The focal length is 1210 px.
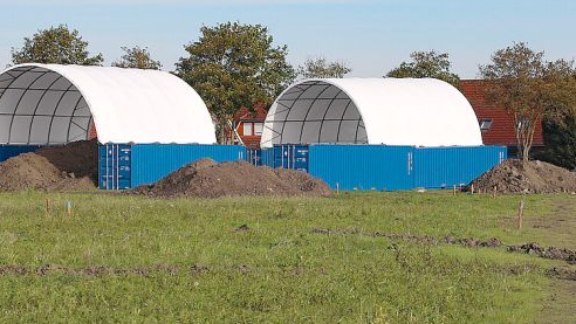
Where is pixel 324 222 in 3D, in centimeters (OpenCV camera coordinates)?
(101, 166, 3310)

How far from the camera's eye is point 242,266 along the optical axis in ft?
75.5

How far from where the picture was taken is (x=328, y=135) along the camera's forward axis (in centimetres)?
7383

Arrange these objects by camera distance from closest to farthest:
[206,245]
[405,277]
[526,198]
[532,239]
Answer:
[405,277] → [206,245] → [532,239] → [526,198]

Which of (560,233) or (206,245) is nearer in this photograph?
(206,245)

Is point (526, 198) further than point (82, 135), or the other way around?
point (82, 135)

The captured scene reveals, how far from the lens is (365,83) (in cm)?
7038

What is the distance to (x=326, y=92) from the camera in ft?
237

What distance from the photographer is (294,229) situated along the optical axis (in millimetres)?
30196

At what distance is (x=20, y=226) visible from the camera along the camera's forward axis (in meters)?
30.7

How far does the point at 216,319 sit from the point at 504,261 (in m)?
10.7

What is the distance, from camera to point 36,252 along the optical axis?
976 inches

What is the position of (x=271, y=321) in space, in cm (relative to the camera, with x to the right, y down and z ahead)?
(-23, 218, 1663)

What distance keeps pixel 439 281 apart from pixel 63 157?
40.3 metres

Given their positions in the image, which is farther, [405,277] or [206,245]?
[206,245]

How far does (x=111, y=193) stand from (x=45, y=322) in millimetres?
36319

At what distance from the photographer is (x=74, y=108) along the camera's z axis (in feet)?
219

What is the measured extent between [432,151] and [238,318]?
4906cm

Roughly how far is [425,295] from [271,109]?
53.6m

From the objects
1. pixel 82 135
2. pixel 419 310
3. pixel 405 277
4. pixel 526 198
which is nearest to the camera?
pixel 419 310

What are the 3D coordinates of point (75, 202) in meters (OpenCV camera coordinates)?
(-7.51, 1.45, 42.95)

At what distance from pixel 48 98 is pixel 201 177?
17911 mm

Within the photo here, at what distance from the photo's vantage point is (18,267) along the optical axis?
883 inches
